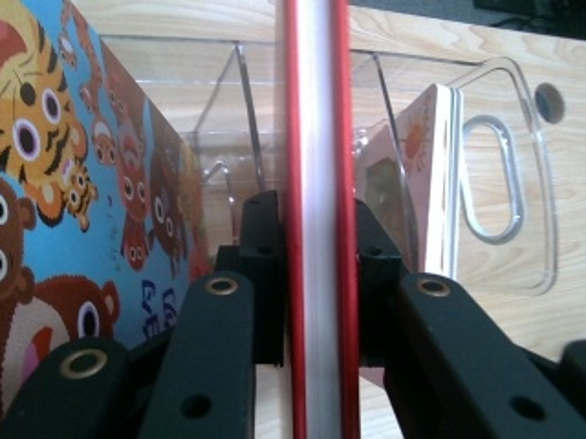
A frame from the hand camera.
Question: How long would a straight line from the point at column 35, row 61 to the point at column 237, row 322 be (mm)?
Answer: About 84 millimetres

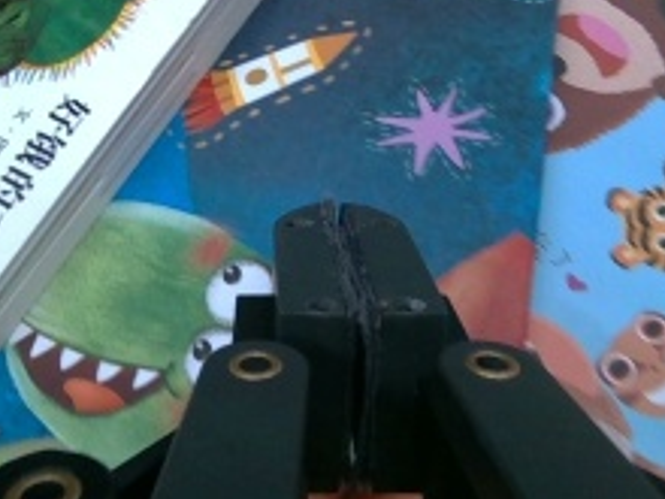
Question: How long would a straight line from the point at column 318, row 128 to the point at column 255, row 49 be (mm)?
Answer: About 28 millimetres

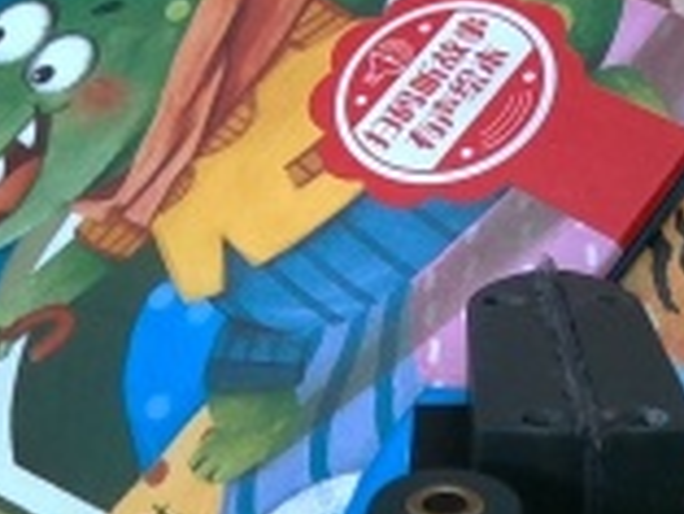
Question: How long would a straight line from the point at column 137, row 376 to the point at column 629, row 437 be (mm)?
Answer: About 58 millimetres

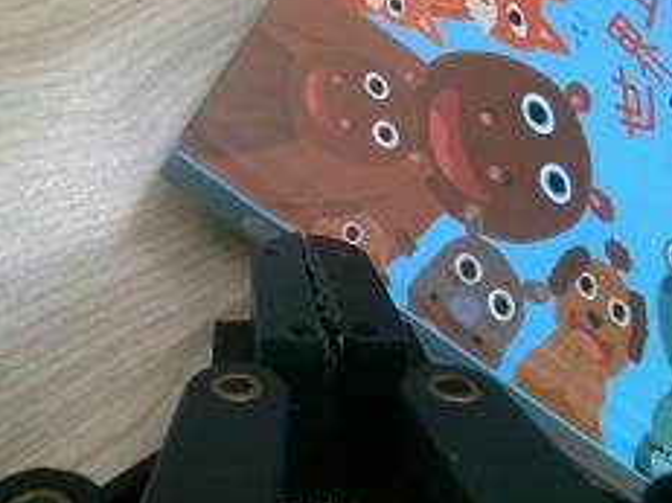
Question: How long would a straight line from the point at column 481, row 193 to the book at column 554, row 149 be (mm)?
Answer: About 25 millimetres

